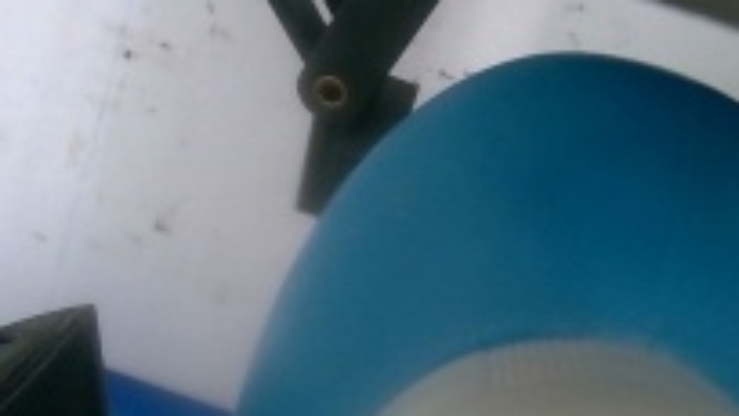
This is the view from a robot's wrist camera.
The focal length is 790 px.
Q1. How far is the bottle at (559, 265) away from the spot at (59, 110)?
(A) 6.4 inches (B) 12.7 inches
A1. (B)

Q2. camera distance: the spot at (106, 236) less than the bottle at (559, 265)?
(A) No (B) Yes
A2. (A)

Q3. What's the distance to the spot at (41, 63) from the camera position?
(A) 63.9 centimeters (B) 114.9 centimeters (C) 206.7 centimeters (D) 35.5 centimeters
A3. (D)

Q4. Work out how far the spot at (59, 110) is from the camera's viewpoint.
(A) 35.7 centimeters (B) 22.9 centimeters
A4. (A)

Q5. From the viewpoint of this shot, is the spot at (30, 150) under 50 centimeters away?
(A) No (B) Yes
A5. (B)

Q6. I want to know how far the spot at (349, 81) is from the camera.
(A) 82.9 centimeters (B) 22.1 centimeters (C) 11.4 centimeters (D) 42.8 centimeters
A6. (C)

